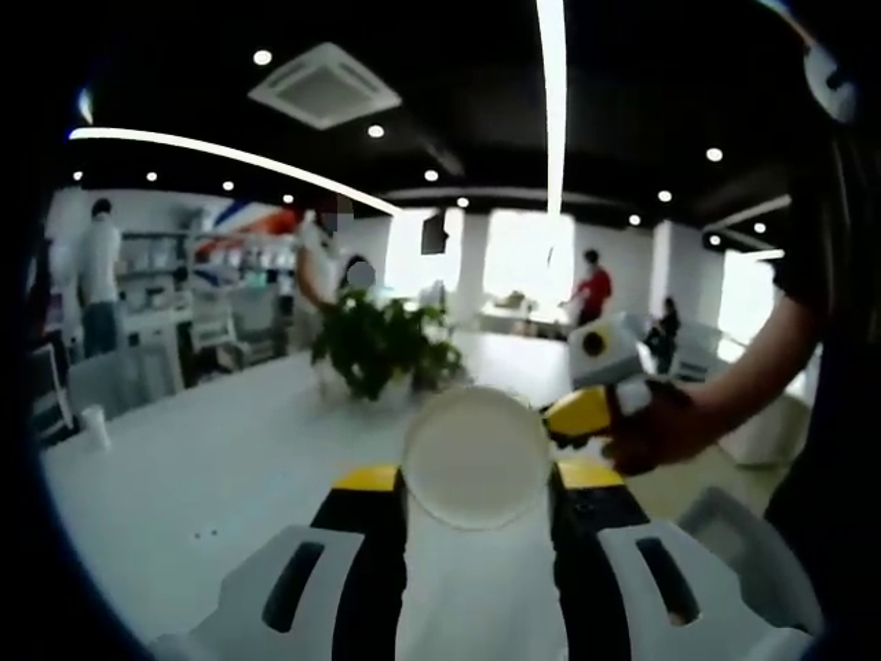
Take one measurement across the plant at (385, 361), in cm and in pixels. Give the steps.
Actual size ~ 25.1 cm
Edge pixels: (378, 398), (398, 301)
Apparent size = sqrt((398 - 378)**2 + (398 - 301)**2) = 99 px
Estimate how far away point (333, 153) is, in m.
3.21
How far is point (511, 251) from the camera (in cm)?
509.3
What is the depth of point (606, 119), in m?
2.02
